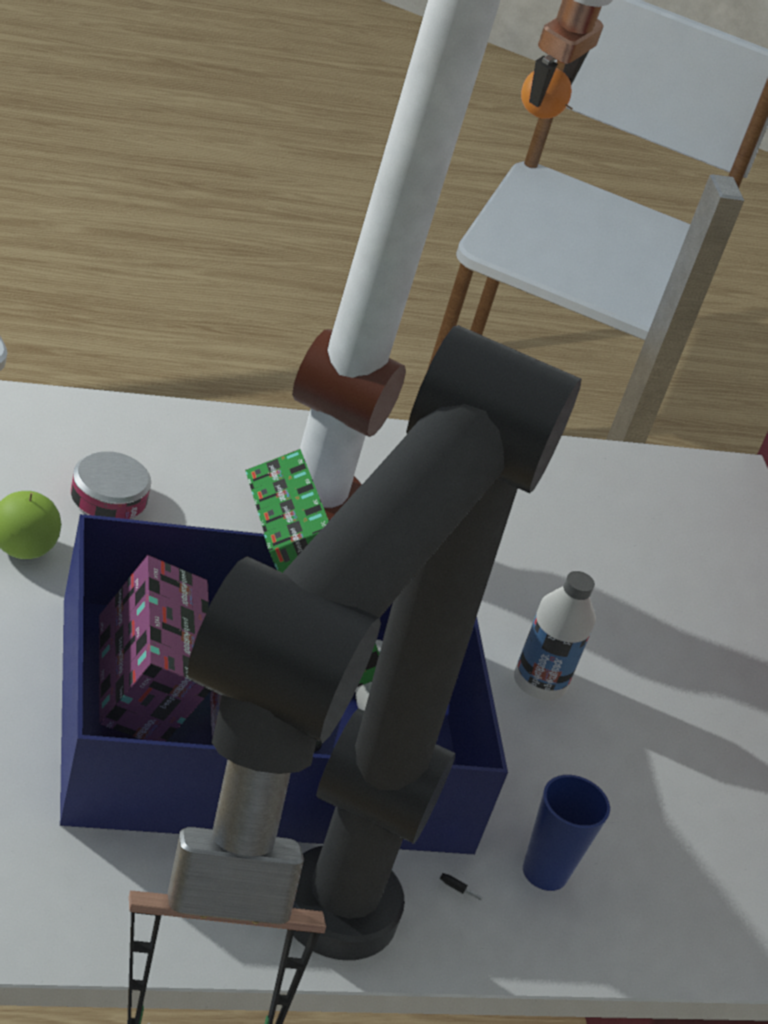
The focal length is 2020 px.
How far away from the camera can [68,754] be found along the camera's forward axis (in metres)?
1.85

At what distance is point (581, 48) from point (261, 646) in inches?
51.59

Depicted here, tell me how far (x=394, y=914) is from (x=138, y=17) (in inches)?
142.07

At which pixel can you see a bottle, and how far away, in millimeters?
(557, 639), 2085 millimeters

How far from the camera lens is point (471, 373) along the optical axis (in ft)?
4.38

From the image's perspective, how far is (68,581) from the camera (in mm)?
2052

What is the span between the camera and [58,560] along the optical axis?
2.13 m

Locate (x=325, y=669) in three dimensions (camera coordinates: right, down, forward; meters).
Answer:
(-0.035, 0.095, 1.213)

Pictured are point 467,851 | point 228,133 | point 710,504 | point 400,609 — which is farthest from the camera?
point 228,133

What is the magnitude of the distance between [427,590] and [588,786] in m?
0.50

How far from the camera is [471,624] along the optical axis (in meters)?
1.53

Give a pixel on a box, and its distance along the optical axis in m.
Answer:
(151, 651), 1.894 m

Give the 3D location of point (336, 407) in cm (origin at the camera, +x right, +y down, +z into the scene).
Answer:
(-5.0, -11.1, 213.9)

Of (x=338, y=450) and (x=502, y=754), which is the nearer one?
(x=502, y=754)

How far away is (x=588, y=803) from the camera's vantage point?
192.3 cm

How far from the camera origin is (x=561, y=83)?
2.39m

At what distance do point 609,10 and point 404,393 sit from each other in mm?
857

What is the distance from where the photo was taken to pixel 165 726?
1940 millimetres

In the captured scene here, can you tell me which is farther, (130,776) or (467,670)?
(467,670)
